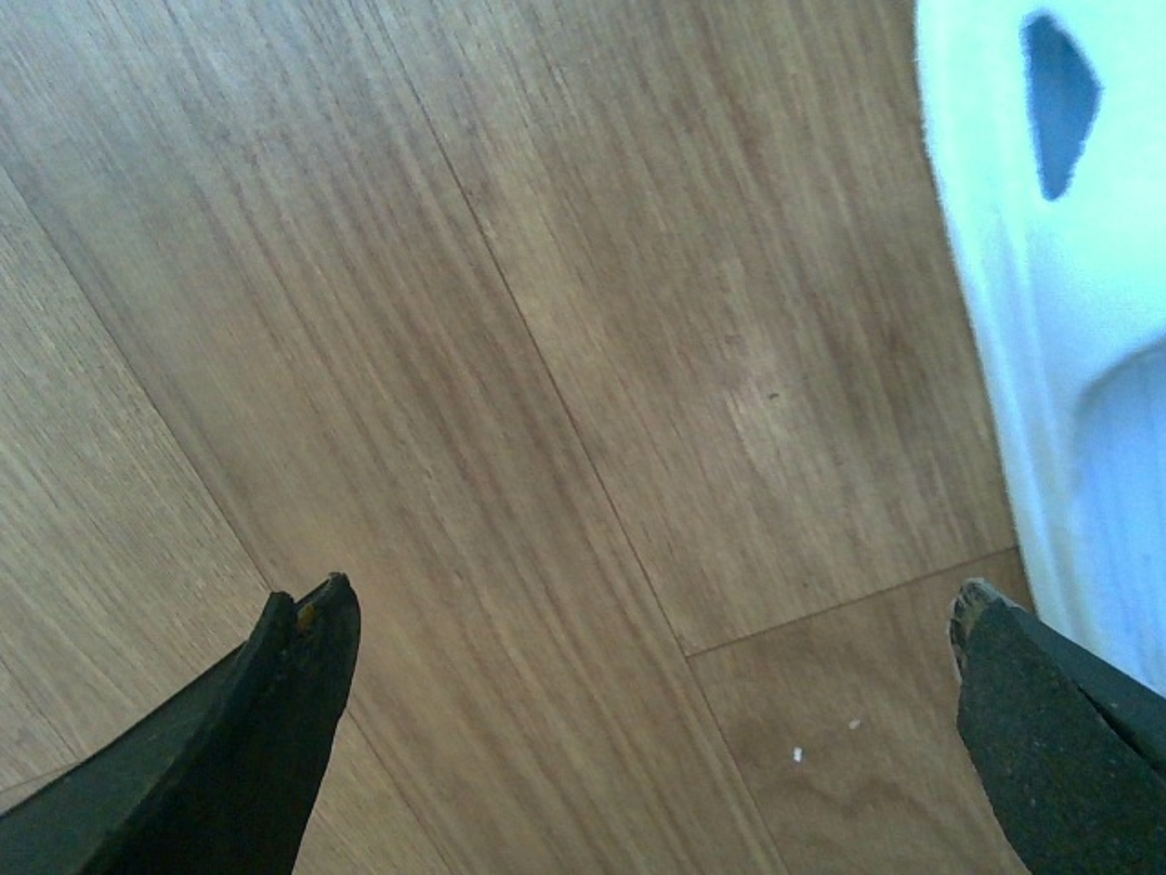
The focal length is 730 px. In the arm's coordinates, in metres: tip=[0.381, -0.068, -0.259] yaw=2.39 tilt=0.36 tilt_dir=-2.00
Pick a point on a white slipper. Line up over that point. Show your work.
White slipper: at (1043, 92)
Spot straight below the gripper: (654, 471)
Error right in the picture: about 0.061 m
Error up in the picture: about 0.076 m
Picture right, in the arm's axes = (cos(yaw), sin(yaw)) = (cos(2.39), sin(2.39)) = (-0.731, 0.683)
Picture up, in the arm's axes = (-sin(yaw), cos(yaw)) = (-0.683, -0.731)
Move = error right * picture right + error up * picture up = 0.061 * (-0.731, 0.683) + 0.076 * (-0.683, -0.731) = (-0.096, -0.014) m
Target = tip + move = (0.381, -0.068) + (-0.096, -0.014) = (0.285, -0.082) m
Length of the move = sqrt((-0.096)^2 + (-0.014)^2) = 0.097 m
Lined up to begin with (within 0.02 m)? 0.097 >= 0.02, so no
